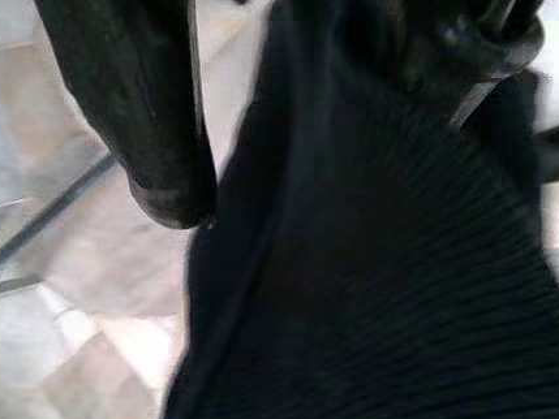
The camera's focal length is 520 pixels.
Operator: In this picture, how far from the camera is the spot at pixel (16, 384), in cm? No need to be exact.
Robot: 98 centimetres.
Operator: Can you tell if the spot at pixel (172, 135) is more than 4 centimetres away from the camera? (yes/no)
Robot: Yes.
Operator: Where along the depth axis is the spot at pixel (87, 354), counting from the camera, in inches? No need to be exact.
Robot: 37 inches.
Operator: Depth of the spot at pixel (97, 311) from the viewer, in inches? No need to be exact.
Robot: 35 inches.
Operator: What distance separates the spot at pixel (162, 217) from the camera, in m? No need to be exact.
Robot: 0.09 metres.
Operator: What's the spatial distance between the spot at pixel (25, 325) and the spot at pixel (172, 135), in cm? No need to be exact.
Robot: 101 centimetres.
